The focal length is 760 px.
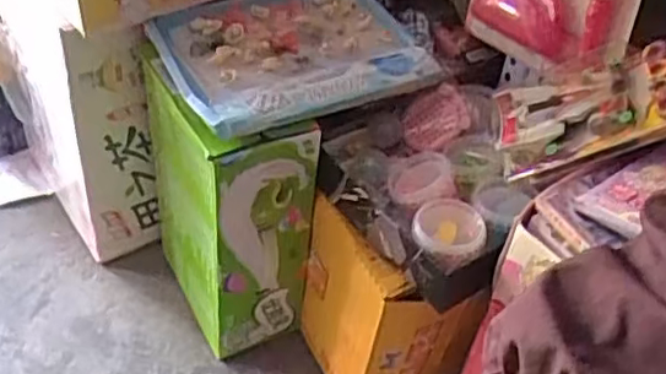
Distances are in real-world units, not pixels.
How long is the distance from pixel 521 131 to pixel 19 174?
2.506ft

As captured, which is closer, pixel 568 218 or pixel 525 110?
pixel 568 218

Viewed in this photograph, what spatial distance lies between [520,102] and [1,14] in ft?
2.08

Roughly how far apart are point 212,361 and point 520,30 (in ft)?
1.76

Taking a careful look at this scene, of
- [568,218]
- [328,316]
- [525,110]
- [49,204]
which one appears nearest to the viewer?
[568,218]

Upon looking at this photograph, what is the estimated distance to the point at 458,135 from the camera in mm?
817

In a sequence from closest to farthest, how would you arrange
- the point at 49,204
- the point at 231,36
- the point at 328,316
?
the point at 231,36, the point at 328,316, the point at 49,204

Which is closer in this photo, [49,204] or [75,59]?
[75,59]

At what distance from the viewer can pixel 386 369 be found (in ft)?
2.75

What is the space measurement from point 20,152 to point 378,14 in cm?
56.5

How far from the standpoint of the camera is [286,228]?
0.82 m

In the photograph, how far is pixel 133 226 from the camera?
1008 mm

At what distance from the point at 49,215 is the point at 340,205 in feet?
1.59

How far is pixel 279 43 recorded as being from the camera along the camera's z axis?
2.633ft

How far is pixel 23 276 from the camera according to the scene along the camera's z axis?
3.276 feet

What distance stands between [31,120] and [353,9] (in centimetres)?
47.7

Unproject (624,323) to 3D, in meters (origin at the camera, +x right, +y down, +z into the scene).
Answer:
(0.139, 0.065, 0.360)

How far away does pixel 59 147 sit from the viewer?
1.02 m

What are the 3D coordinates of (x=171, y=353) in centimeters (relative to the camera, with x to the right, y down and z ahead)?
(-20.2, 20.8, 95.0)

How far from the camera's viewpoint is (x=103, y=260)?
102.2 cm

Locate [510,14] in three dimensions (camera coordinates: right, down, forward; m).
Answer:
(0.186, -0.181, 0.794)

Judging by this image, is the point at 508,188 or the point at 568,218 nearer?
the point at 568,218

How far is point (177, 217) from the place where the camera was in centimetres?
93.8
